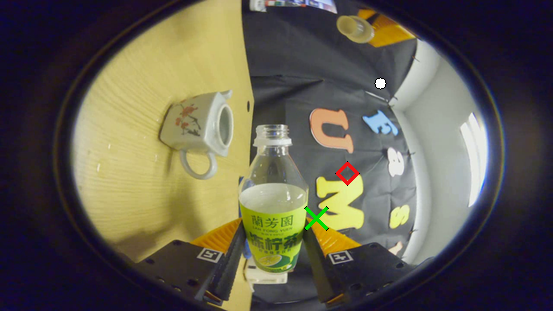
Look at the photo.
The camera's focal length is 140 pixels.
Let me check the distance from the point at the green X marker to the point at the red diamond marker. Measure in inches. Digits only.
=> 13.3
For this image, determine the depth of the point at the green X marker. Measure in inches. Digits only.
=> 23.7
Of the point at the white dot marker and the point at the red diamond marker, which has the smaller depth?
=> point at the red diamond marker
